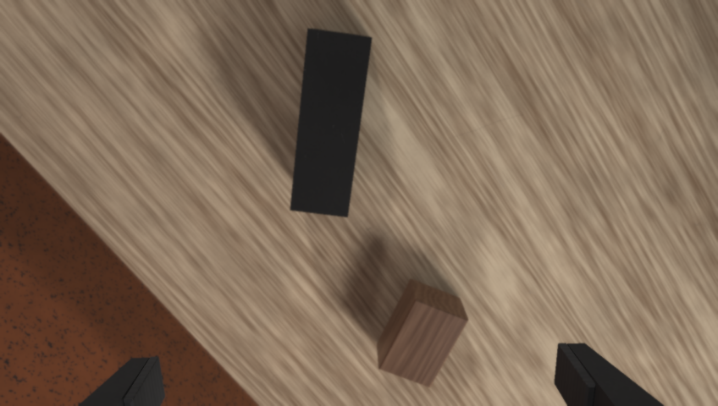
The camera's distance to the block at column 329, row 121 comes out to 0.350 metres.
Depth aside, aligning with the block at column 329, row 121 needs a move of 0.016 metres left and 0.028 metres up.
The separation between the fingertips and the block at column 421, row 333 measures 0.308 metres.
